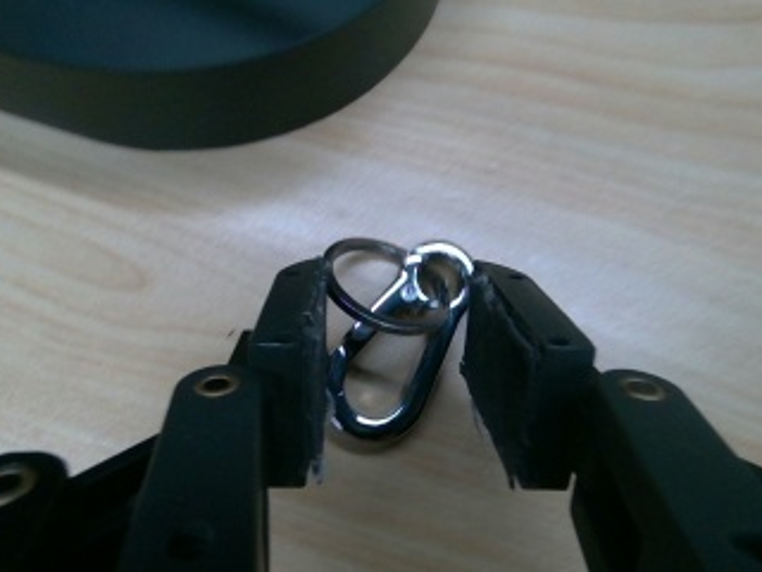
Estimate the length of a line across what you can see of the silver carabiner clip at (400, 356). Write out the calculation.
True size ≈ 4.2 cm
Edge pixels: (400, 249), (400, 434)
Size in pixels = 434 - 249 = 185 px
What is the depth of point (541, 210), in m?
0.131
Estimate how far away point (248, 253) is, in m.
0.124
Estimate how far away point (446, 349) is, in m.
0.098
